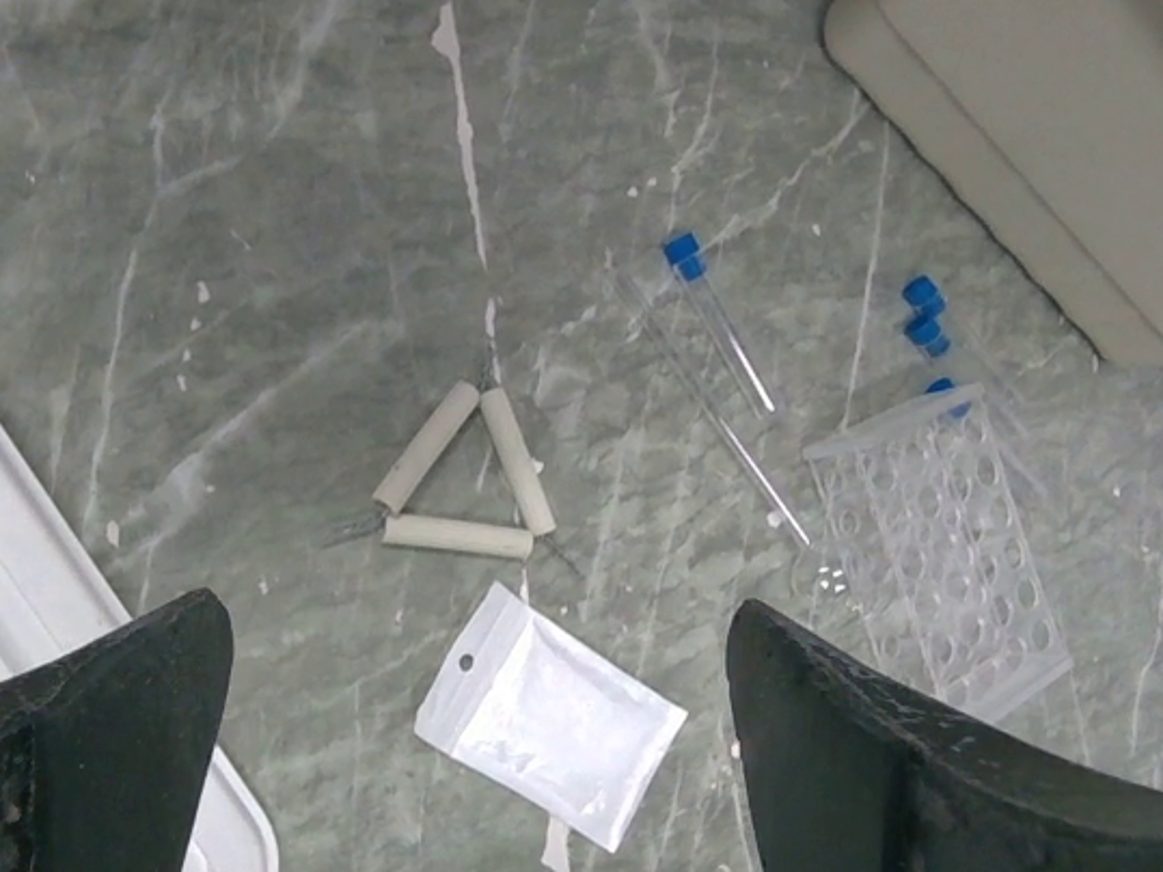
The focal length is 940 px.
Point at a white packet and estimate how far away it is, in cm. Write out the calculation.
Location: (538, 713)
Edges: (509, 789), (592, 650)
Size in the image = √((592 − 509)² + (789 − 650)²) = 162 px
Actual size ≈ 5.8 cm
Depth = focal length × actual size ÷ size in the image = 940 × 5.8 ÷ 162 = 33.7 cm
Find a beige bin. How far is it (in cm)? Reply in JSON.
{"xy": [1153, 119], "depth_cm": 34.7}
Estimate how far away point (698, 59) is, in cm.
39.1
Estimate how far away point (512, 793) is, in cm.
33.4
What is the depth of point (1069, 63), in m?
0.347
